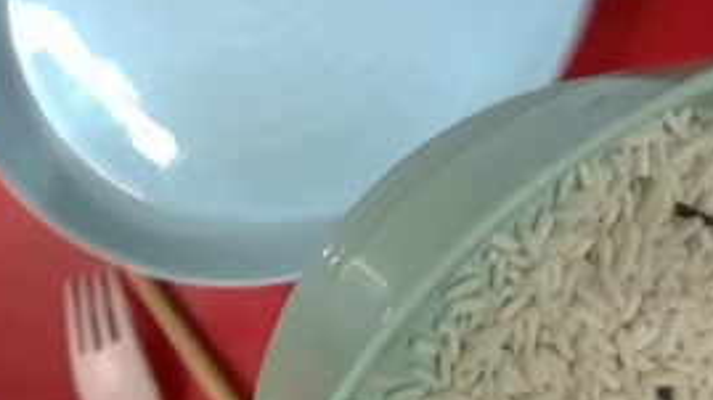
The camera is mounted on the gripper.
**Question:** What depth would a depth sensor at the camera report for pixel <420, 19> in cm? Digits only.
**Answer:** 22.0

**Question:** Let me know the depth of the pale green bowl near <685, 366>. Measure in cm. Digits only.
**Answer:** 11.7

**Question:** Which is further into the scene, pixel <27, 332> or pixel <356, 17>?
**Answer:** pixel <27, 332>

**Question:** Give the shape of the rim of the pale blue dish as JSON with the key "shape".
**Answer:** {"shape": "round"}

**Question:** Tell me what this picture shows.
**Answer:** A pale green bowl of white rice-like grains is in front of a glossy pale blue dish, with a fork and a thin tan stick on a red surface.

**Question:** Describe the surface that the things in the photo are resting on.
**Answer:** They are on a plain red surface.

**Question:** Does pixel <253, 30> appear deeper in the image than pixel <473, 372>? Write 1 for yes and 0 for no.
**Answer:** 1

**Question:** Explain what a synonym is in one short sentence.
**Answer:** A synonym is a word that means the same or nearly the same as another word.

